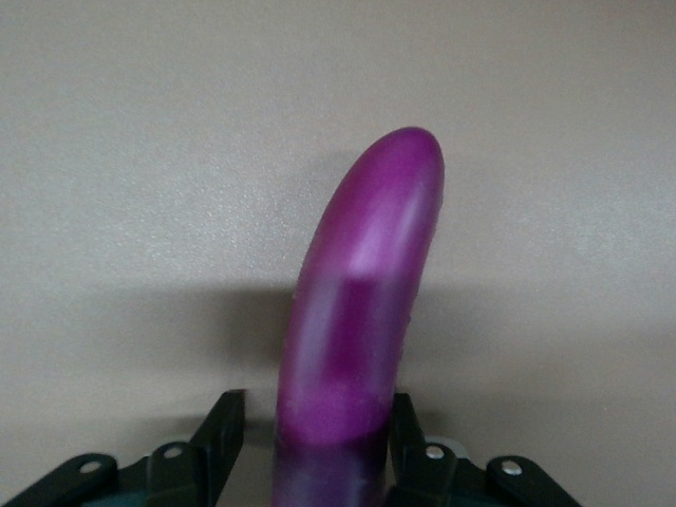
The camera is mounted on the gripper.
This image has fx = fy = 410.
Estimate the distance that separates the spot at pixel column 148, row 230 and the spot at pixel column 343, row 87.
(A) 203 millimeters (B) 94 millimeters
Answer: (B)
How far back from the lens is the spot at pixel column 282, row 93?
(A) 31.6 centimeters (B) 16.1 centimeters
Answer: (B)
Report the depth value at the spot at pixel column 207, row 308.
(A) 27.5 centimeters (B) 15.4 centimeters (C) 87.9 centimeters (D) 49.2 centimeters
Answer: (B)
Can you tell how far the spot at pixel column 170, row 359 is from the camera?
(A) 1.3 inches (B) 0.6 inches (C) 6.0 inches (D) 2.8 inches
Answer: (C)
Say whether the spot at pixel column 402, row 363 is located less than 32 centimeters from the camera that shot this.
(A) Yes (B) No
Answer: (A)
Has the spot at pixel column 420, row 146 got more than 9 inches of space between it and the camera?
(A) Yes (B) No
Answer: (B)
